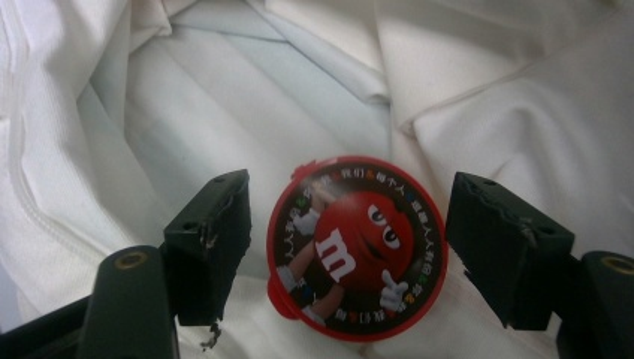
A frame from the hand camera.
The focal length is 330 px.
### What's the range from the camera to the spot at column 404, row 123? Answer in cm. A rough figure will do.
approximately 18 cm

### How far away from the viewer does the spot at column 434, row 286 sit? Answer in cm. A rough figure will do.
approximately 11 cm

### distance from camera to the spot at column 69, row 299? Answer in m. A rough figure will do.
approximately 0.12 m

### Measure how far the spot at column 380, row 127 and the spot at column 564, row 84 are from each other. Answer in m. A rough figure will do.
approximately 0.10 m

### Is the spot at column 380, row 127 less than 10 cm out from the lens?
no

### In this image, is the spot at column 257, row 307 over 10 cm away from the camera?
yes

